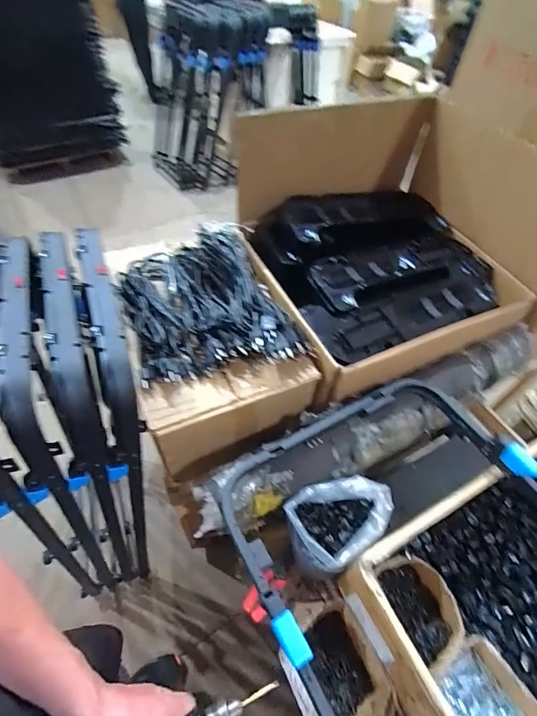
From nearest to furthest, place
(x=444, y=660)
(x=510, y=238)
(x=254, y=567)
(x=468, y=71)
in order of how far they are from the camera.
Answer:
(x=254, y=567) < (x=444, y=660) < (x=468, y=71) < (x=510, y=238)

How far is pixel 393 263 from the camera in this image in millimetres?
931

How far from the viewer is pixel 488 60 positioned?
32.49 inches

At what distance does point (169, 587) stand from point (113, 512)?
0.584 m

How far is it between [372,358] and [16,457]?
0.640m

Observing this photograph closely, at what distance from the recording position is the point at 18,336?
58.5 centimetres

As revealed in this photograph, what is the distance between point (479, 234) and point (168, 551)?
5.094ft

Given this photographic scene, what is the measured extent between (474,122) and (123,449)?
3.771 feet

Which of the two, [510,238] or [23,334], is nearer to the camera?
[23,334]

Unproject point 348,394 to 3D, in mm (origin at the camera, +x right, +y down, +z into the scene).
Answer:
(168, 77, 789)

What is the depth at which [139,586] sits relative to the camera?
1266mm

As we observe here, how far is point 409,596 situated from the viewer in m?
0.695

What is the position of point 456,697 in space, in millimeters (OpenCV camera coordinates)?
(303, 547, 603)

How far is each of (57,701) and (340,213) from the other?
0.996 m

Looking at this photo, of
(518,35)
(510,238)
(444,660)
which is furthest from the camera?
(510,238)

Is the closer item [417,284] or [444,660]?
[444,660]

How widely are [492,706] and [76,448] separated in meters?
0.790

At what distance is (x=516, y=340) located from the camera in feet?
2.947

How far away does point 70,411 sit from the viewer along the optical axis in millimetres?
594

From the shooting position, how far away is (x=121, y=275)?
84.2 cm

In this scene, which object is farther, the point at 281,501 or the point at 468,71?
the point at 468,71

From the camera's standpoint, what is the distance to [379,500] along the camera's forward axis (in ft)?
2.223

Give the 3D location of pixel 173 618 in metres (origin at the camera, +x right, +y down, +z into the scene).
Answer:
(-0.312, 0.857, 1.231)
